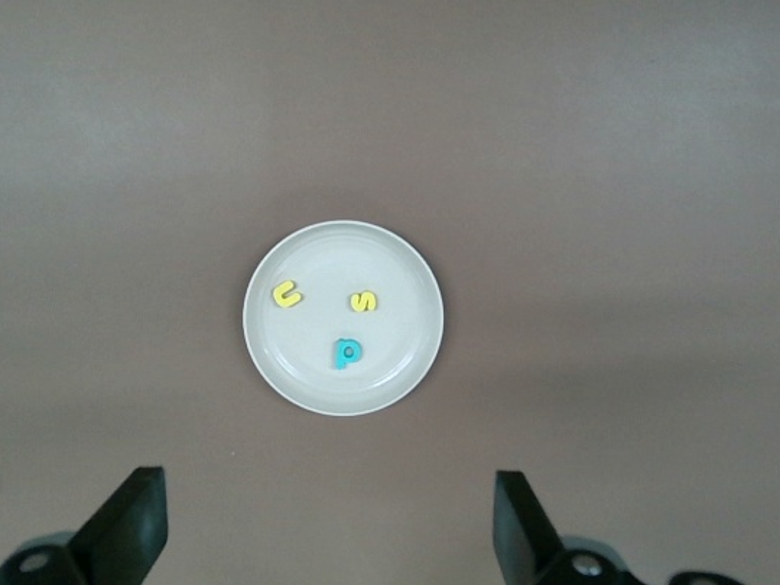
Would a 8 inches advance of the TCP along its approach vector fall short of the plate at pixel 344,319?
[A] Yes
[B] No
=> A
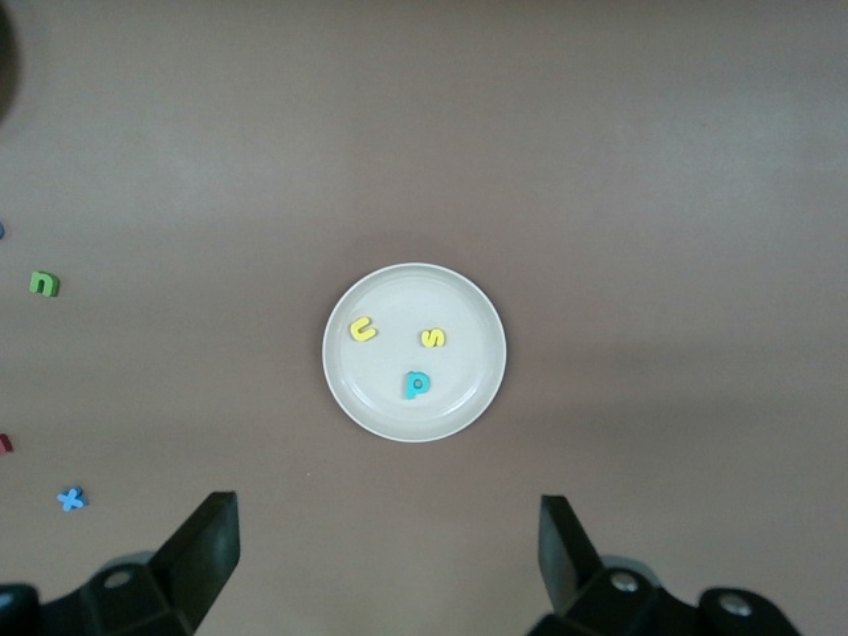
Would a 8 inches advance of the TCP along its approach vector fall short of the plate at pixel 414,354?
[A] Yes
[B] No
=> A
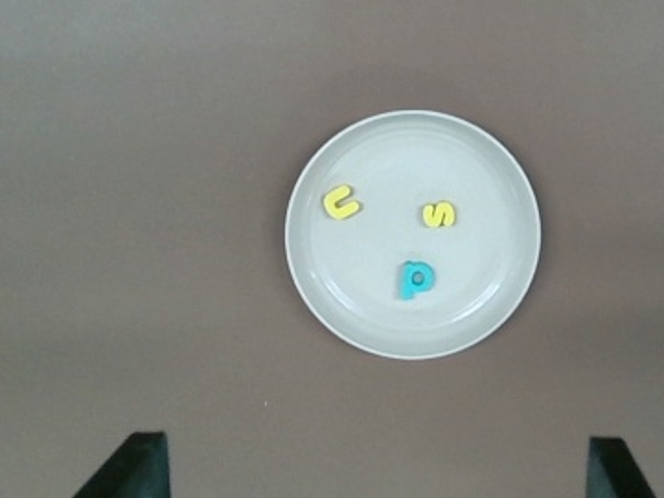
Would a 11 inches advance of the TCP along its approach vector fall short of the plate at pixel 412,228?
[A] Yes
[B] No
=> A
